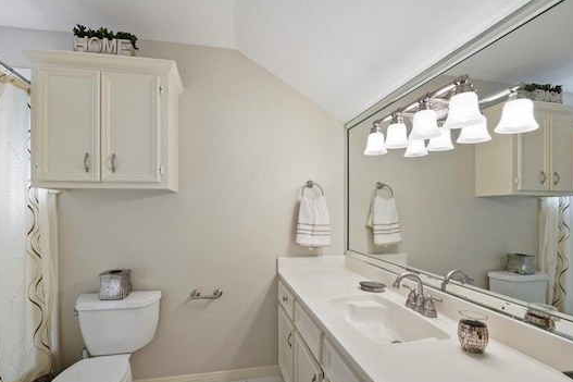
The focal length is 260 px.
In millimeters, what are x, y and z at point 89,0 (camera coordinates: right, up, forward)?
(-1109, 1062, 1447)

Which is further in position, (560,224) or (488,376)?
(560,224)

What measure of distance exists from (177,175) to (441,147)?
1545mm

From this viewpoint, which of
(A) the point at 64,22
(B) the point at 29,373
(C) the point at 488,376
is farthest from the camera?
(A) the point at 64,22

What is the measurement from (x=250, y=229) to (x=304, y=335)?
820 millimetres

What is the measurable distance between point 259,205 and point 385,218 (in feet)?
2.83

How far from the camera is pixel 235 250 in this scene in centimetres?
182

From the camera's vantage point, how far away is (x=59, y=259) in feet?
5.12

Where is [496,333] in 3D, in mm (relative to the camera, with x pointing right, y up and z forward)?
(736, -505, 924)

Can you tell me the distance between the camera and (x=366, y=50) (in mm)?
1376

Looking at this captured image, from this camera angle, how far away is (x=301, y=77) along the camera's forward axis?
1806mm

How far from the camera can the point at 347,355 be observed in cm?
82

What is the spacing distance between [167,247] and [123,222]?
330mm

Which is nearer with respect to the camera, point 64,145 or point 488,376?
point 488,376

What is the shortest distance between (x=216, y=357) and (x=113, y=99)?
5.88ft

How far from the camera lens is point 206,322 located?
1756 mm

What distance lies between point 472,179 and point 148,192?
1.81 metres

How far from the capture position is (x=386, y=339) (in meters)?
1.19

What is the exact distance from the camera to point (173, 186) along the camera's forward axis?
160cm

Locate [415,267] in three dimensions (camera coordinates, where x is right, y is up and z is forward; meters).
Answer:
(0.72, -0.43, 1.46)

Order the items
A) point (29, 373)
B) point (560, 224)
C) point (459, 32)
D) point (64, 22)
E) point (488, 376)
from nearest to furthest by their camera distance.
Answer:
point (488, 376)
point (560, 224)
point (459, 32)
point (29, 373)
point (64, 22)

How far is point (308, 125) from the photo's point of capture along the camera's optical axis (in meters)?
1.97

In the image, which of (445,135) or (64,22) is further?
(64,22)
